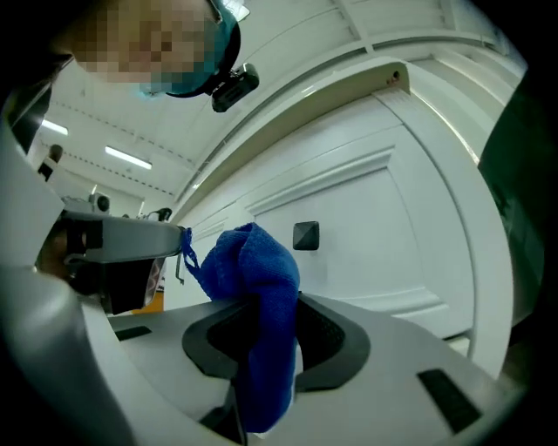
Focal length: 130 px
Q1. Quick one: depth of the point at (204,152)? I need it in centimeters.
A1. 234.3 cm

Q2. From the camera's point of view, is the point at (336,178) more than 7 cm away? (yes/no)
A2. yes

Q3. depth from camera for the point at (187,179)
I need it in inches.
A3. 111.9 in

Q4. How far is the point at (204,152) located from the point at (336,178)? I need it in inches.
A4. 124.2 in

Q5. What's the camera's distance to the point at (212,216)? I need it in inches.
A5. 12.1 in

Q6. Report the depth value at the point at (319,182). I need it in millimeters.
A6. 149 mm

